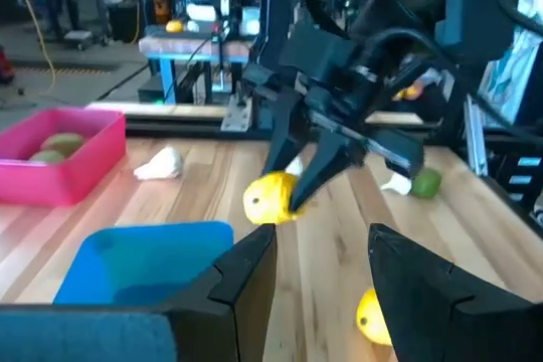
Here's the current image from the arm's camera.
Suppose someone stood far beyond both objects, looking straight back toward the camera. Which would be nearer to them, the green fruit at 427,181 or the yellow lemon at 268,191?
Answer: the green fruit
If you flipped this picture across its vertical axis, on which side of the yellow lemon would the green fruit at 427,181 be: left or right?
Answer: left
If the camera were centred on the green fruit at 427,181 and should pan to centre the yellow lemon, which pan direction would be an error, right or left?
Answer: right
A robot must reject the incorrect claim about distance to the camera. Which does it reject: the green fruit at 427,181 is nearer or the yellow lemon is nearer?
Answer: the green fruit is nearer
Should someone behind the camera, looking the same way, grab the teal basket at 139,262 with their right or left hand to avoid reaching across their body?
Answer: left
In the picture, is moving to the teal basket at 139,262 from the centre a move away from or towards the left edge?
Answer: towards
